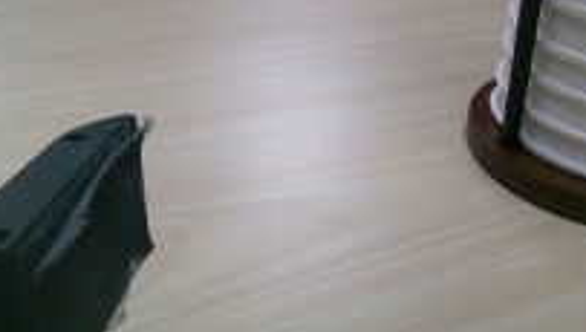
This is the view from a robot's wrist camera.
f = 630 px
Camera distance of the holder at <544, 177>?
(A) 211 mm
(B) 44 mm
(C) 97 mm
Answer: A
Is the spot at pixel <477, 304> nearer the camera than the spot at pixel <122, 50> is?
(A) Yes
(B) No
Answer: A
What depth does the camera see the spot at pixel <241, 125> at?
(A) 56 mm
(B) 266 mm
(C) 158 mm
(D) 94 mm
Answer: B
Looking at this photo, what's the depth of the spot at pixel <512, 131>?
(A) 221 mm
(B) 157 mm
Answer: A
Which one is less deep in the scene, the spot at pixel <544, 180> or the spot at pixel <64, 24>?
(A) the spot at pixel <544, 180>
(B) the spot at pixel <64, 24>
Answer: A
